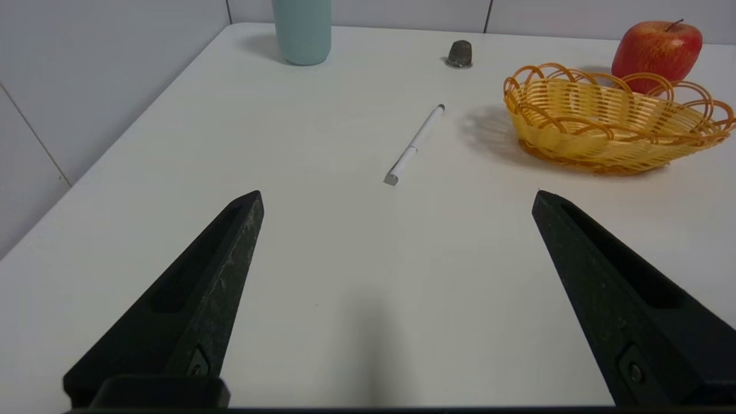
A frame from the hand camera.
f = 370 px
Is pixel (57, 217) further back in the scene than pixel (384, 44)? True or false?
Answer:
false
How far away from the viewer does pixel (248, 359) sit, in centimetres?
Answer:
about 19.4cm
Of pixel (290, 59) and pixel (436, 131), which sits deeper in the scene?
Answer:
pixel (290, 59)
Find the real distance, not the image one, between pixel (710, 348) and pixel (248, 359). Measure in centimetres.
Answer:
about 18.7cm
Judge whether pixel (710, 348) lies more than 10cm away from the camera. True or false?
Answer:
false
Report the depth value at pixel (715, 68). Measure in centimetres.
Answer:
about 49.9cm
